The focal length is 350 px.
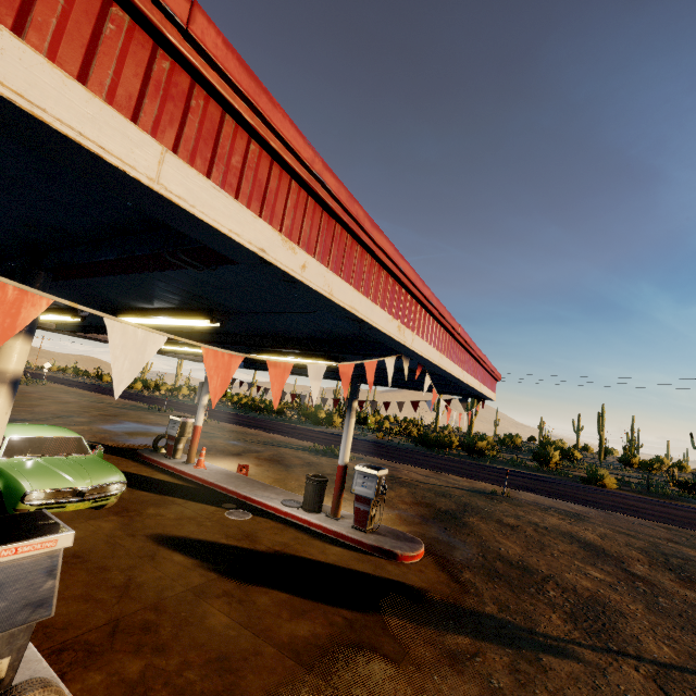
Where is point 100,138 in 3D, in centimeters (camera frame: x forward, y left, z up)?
(127, 91, 77)

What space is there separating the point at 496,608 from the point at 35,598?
22.9 feet

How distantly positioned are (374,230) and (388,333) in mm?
1047

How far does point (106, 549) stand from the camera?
625cm

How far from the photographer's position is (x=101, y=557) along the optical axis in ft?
19.7

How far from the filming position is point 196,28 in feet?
4.82

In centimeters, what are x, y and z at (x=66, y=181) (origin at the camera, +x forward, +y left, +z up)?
(211, 170, 101)

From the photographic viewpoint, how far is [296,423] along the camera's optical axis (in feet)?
122

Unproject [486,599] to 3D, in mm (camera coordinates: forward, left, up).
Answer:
(6672, -2658, -4827)

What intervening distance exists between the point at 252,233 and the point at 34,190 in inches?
64.9

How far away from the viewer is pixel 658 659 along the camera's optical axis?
18.1 feet

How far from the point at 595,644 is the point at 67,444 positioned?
11.3m

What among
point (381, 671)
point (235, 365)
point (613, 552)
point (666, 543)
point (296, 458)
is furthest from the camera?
point (296, 458)

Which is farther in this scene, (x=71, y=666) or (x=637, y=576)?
(x=637, y=576)

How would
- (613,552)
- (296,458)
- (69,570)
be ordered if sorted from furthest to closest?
1. (296,458)
2. (613,552)
3. (69,570)

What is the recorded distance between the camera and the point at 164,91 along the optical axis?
148 centimetres

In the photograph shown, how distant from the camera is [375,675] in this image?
4398mm

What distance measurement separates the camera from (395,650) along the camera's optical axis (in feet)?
16.0

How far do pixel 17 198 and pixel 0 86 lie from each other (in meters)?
1.94

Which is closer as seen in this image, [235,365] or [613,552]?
[235,365]

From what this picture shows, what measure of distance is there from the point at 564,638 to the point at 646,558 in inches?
254

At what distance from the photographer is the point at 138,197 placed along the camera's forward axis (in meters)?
1.53

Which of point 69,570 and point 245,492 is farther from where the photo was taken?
point 245,492
